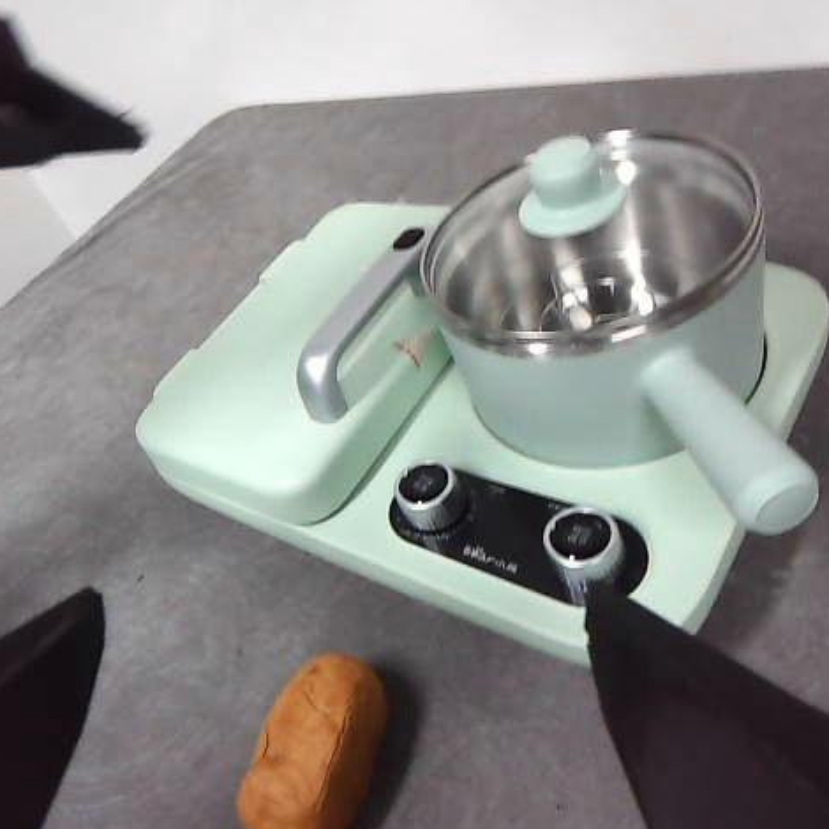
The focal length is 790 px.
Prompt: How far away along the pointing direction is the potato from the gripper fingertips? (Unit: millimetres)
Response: 170 mm

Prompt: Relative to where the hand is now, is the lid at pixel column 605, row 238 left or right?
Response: right

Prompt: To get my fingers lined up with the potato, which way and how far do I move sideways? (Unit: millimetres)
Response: left: 18 mm

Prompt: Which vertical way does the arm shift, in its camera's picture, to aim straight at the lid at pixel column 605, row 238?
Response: up

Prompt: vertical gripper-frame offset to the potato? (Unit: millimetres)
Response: down: 210 mm

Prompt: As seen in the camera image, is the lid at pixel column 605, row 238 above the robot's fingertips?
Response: yes

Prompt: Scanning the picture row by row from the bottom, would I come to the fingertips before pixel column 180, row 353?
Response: yes

